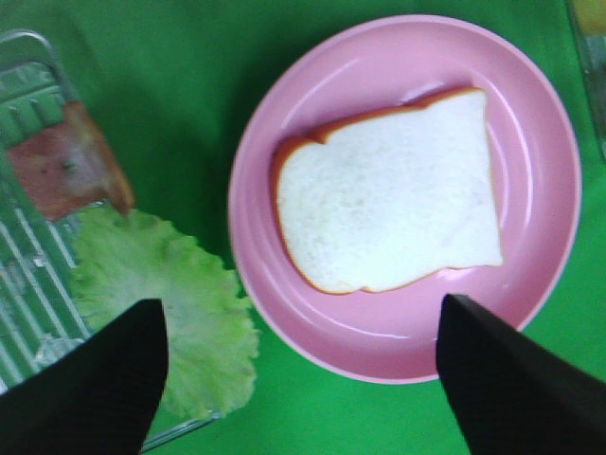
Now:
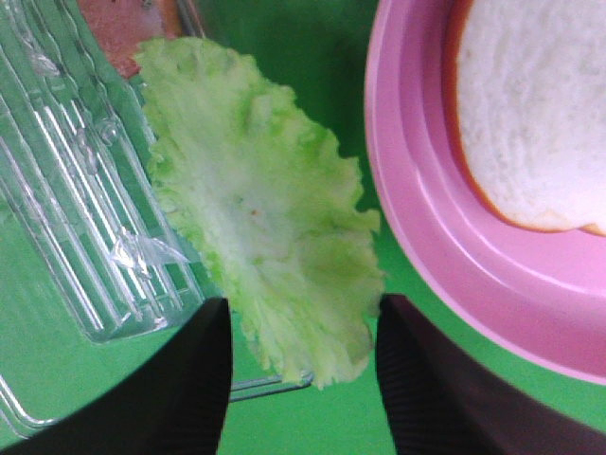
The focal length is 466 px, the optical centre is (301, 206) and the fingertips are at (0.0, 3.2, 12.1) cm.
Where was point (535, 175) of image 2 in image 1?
[330, 262]
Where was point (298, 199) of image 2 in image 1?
[201, 296]
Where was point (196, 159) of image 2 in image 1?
[123, 277]
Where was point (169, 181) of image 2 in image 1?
[89, 293]
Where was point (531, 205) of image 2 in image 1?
[331, 279]
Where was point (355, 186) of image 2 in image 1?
[235, 284]
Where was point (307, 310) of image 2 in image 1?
[210, 365]
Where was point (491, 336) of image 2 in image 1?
[327, 366]
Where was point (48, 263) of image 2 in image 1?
out of view
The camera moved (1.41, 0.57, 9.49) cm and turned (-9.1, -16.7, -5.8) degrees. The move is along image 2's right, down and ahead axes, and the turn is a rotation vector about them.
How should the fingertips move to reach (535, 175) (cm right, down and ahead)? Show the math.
In image 1: (330, 262)
Lens distortion: small
With the camera's turn undone = (330, 262) rotated by (9.1, 16.7, 5.8) degrees = (470, 198)
Shift in x = 470 - 535 = -65 px
Pixels from centre = 470 - 301 = 169 px
Depth = (focal length × move right - pixels from centre × move ahead) / shift = (466 × 1.41 - 169 × 9.49) / (-65) = (657.06 - 1603.81) / (-65) = -946.75 / (-65) = 14.6 cm
Right of the camera = (x - centre x) × depth / focal length = (535 - 301) × 14.6 / 466 = 7.3 cm
Down from the camera = (y - centre y) × depth / focal length = (175 - 206) × 14.6 / 466 = -1.0 cm
From the fingertips = (right, down, depth) - fingertips = (7.3, -1.0, 14.6) - (0.0, 3.2, 12.1) = (7.3, -4.2, 2.5) cm
Between the fingers? no
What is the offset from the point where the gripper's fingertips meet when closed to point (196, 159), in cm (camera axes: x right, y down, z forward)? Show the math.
In image 1: (123, 277)
Lens distortion: small
With the camera's turn undone = (123, 277) rotated by (9.1, 16.7, 5.8) degrees = (266, 190)
Shift in x = 266 - 196 = 70 px
Pixels from centre = 266 - 301 = -35 px
Depth = (focal length × move right - pixels from centre × move ahead) / shift = (466 × 1.41 - (-35) × 9.49) / 70 = (657.06 - (-332.15)) / 70 = 989.21 / 70 = 14.1 cm
Right of the camera = (x - centre x) × depth / focal length = (196 - 301) × 14.1 / 466 = -3.2 cm
Down from the camera = (y - centre y) × depth / focal length = (159 - 206) × 14.1 / 466 = -1.4 cm
From the fingertips = (right, down, depth) - fingertips = (-3.2, -1.4, 14.1) - (0.0, 3.2, 12.1) = (-3.2, -4.6, 2.0) cm
Between the fingers? no
